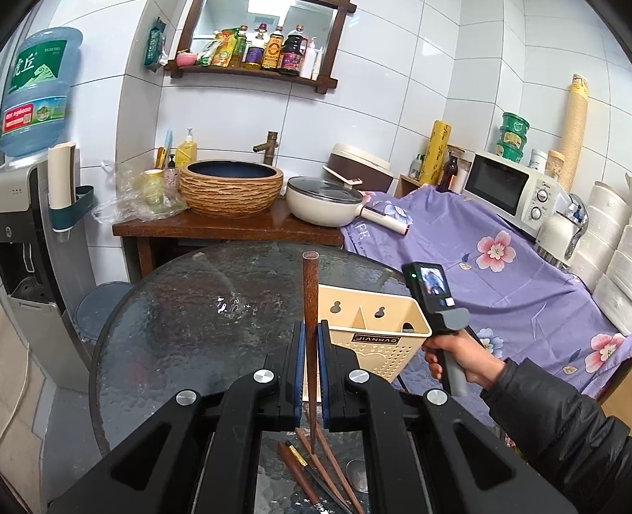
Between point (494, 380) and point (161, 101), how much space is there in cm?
138.9

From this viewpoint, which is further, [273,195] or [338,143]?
[338,143]

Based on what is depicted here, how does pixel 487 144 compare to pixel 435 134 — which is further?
pixel 435 134

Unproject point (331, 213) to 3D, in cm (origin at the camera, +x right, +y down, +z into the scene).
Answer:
(5.1, -14.5, 83.1)

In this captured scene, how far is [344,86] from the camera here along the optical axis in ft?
3.30

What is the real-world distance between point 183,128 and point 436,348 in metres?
1.20

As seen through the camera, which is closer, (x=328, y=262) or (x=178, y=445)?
(x=178, y=445)

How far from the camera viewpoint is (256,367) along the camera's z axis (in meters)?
0.35

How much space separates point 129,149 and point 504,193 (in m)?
1.45

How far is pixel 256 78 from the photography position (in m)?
0.89

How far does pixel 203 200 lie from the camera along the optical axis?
72.9 centimetres

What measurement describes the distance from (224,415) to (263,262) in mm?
570

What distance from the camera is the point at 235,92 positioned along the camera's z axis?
898mm

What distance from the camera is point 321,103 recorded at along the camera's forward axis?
1031 mm

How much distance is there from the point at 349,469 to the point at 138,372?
32.0 cm

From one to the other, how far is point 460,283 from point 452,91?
1.16 meters

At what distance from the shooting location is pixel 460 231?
90.8 cm

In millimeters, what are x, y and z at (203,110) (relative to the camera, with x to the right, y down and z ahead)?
(-495, -654, 896)

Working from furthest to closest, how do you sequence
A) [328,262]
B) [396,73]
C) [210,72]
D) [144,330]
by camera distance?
1. [396,73]
2. [210,72]
3. [328,262]
4. [144,330]

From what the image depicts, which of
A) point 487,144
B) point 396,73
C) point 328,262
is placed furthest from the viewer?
point 396,73

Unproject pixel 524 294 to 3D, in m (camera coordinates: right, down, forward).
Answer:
(0.668, 0.114, 0.592)

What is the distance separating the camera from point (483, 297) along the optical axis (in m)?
0.69

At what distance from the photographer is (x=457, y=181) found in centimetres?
103.3
